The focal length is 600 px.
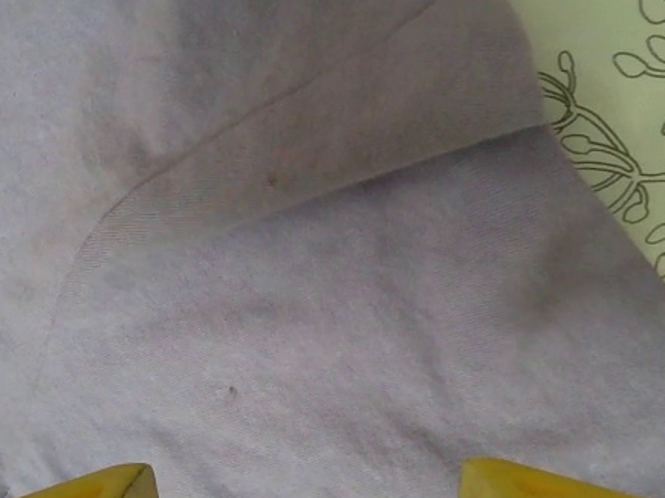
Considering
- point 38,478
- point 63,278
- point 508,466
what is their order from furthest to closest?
point 38,478, point 63,278, point 508,466

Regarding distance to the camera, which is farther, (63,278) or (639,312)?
(63,278)

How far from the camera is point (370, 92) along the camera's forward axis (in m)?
0.119

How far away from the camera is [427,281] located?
127 millimetres

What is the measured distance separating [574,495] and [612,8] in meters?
0.079

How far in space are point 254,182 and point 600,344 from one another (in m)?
0.078

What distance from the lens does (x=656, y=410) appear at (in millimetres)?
121

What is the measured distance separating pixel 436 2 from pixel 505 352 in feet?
0.232

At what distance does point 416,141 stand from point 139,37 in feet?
0.211

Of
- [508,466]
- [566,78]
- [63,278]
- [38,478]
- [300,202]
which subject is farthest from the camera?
[38,478]

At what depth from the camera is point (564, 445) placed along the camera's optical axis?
12.9cm

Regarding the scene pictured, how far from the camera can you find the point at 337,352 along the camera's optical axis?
13.8 centimetres

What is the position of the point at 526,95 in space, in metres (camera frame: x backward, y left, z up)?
(-0.111, -0.035, 0.028)

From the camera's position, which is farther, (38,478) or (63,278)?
(38,478)

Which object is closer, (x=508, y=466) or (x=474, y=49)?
(x=508, y=466)

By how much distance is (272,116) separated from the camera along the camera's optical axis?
125 millimetres

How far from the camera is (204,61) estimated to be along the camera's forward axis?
0.126m

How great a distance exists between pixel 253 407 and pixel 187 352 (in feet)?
0.071

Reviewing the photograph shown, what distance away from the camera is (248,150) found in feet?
0.424

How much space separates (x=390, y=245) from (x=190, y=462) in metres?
0.085

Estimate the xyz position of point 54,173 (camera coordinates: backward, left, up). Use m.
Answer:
(-0.145, 0.069, 0.019)

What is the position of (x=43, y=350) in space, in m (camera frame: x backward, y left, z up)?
(-0.163, 0.081, -0.029)

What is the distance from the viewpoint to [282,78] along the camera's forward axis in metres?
0.123
